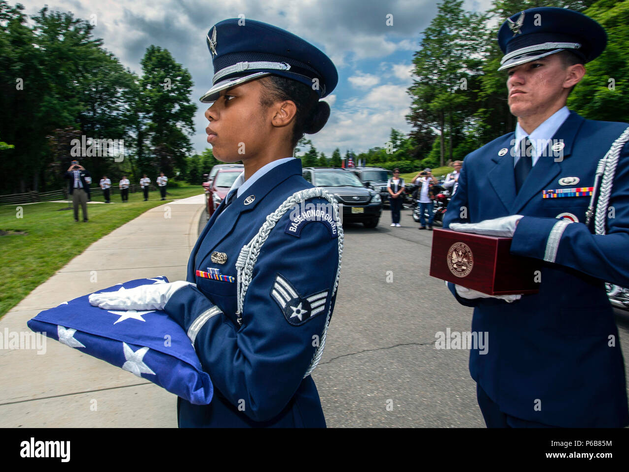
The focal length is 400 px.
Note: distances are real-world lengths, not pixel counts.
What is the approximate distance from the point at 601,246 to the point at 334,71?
1.00 m

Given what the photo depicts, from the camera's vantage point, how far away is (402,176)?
41.2 meters

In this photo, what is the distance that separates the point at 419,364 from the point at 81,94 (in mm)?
48944

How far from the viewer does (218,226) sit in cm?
132

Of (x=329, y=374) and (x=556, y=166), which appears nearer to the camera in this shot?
(x=556, y=166)

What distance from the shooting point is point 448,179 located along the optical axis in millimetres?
12919

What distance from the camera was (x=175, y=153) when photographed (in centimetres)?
5990

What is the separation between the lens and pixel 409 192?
19.1 metres

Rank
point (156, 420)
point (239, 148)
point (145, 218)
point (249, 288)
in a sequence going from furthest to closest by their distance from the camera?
point (145, 218) > point (156, 420) > point (239, 148) > point (249, 288)

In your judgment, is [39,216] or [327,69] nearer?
[327,69]

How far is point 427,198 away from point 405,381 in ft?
32.5

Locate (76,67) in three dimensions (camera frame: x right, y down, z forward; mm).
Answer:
(-21649, -15341, 36749)

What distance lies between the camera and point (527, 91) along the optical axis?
1499mm

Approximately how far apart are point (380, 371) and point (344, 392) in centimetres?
49

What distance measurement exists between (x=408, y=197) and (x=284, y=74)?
60.5 feet

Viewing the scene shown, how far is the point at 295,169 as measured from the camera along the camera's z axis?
134cm

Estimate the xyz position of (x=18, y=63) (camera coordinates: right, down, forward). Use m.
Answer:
(-20.32, -11.83, 27.78)

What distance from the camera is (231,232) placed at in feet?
4.07

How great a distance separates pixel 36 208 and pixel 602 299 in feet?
92.3

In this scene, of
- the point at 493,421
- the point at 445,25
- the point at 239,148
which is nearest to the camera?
the point at 239,148

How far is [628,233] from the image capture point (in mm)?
1138

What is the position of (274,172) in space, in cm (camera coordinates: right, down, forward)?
(-13, -20, 128)

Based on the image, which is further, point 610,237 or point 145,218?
point 145,218
